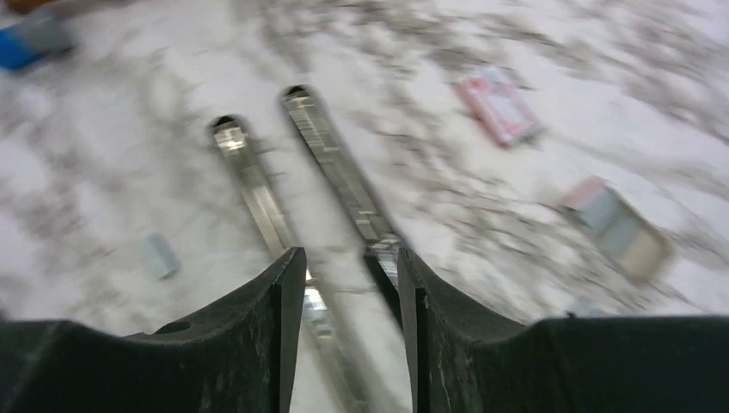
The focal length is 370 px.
Input: Determine whether the spot at (464, 63) or the spot at (215, 340) is closer to the camera. Return JSON.
Output: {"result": "spot at (215, 340)"}
Input: Estimate the camera's range to the spot at (55, 122). I need it in inches. Return JSON.
Output: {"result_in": 12.3}
Input: Find the depth of the spot at (310, 34). I need it in inches. Return JSON.
Output: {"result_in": 13.3}
Input: Depth of the spot at (549, 183) from the viewer in inches? Return JSON.
Output: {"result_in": 11.6}
Input: Checking: how far is the spot at (114, 60) from my camera right now in inches? Return JSON.
Output: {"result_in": 13.0}
